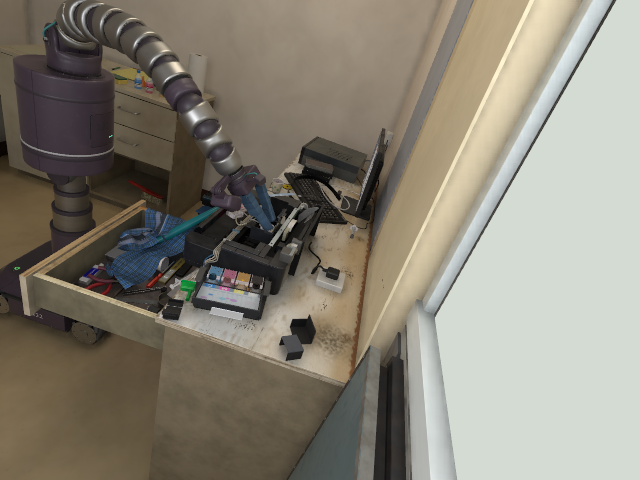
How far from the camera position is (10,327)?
1602 mm

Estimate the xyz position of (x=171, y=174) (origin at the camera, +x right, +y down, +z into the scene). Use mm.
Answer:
(-912, -402, 2351)

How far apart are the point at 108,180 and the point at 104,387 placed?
1.65m

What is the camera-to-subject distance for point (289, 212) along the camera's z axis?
1.40 m

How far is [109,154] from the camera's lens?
1.45 meters

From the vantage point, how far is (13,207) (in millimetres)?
2268

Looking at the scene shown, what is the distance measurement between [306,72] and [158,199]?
1.28m

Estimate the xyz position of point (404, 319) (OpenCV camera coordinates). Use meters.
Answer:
(0.188, 0.177, 0.850)

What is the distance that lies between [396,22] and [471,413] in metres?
2.27

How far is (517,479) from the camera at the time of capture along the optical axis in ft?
1.27

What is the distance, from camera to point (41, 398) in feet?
4.58

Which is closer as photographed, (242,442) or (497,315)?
(497,315)

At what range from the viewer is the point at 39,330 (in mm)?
1628

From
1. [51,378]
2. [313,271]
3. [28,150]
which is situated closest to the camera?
[313,271]

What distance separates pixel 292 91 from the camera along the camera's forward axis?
2.49 metres

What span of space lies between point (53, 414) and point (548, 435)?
5.229 ft

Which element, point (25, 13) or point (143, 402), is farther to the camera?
point (25, 13)

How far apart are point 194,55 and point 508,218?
2.31 meters

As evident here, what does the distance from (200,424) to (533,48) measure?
113.4 centimetres

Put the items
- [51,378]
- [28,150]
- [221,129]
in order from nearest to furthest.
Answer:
[221,129], [28,150], [51,378]

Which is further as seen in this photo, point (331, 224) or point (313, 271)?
point (331, 224)

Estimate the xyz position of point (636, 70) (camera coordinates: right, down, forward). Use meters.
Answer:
(0.347, -0.186, 0.420)

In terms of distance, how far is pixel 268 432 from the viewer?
1.02 metres
